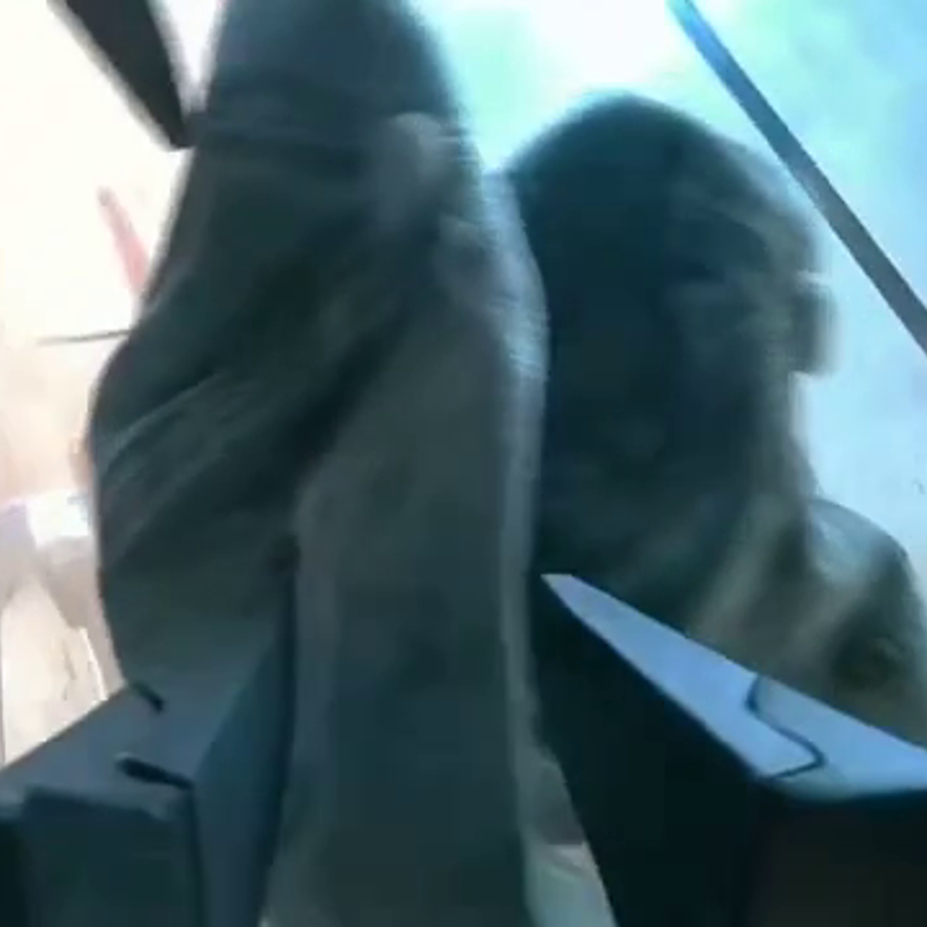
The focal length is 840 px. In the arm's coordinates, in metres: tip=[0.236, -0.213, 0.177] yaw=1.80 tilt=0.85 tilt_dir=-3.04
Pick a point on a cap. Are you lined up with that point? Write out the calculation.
Cap: pixel (397, 593)
Spot straight below the gripper: (427, 608)
Error right in the image ≈ -0.006 m
Error up in the image ≈ -0.002 m
Image right, in the arm's axes = (cos(yaw), sin(yaw)) = (cos(1.80), sin(1.80)) = (-0.227, 0.974)
Image up, in the arm's axes = (-sin(yaw), cos(yaw)) = (-0.974, -0.227)
Move = error right × image right + error up × image up = -0.006 × (-0.227, 0.974) + (-0.002) × (-0.974, -0.227) = (0.003, -0.005) m
Target = tip + move = (0.236, -0.213) + (0.003, -0.005) = (0.239, -0.218) m
Length of the move = √(0.003² + (-0.005)²) = 0.006 m
Lined up (within 0.02 m)? 0.006 < 0.02, so yes
